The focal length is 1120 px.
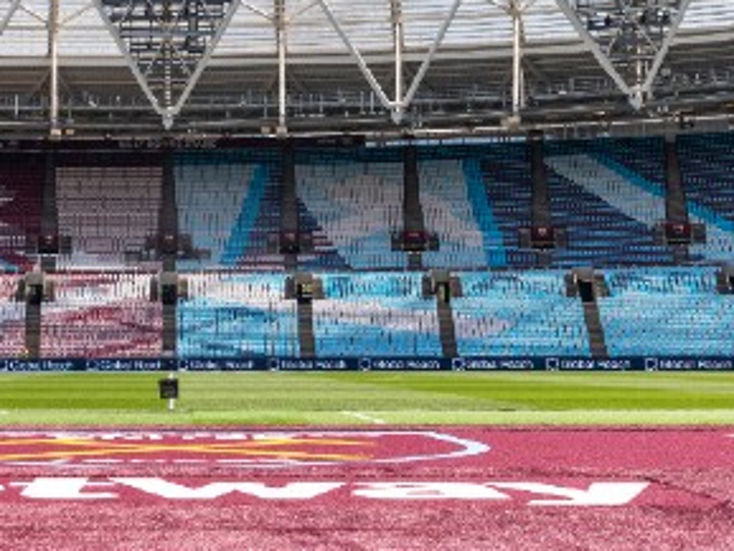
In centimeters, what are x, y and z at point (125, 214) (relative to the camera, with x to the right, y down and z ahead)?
(-1128, -287, 5143)

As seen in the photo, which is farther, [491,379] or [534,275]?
[534,275]

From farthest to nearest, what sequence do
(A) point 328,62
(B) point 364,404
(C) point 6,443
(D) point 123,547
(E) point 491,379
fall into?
(A) point 328,62
(E) point 491,379
(B) point 364,404
(C) point 6,443
(D) point 123,547

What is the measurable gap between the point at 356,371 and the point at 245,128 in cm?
1287

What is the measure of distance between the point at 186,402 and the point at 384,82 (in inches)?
1114

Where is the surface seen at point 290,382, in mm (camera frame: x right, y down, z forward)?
(-2192, 3026, 31873)

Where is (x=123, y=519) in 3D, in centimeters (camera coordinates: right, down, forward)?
(-158, 159, 712)

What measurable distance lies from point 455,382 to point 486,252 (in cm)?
1884

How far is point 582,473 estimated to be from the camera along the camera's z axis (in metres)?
10.6

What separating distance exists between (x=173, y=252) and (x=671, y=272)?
21474 mm

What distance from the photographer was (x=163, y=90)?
4508cm

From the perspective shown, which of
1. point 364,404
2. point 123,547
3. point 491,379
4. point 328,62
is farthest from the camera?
point 328,62

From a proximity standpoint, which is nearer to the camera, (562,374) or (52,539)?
(52,539)

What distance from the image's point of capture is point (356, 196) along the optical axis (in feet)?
175

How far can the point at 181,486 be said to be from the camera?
29.3 ft

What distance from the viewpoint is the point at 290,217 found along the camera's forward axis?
52.3 metres

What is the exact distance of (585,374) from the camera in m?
39.2

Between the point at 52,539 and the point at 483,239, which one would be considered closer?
the point at 52,539

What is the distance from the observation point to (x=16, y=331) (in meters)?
44.3

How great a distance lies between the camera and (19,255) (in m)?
48.8

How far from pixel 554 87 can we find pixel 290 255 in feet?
44.1

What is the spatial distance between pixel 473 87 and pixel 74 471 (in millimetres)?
41664

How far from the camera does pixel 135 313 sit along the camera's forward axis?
46.5m
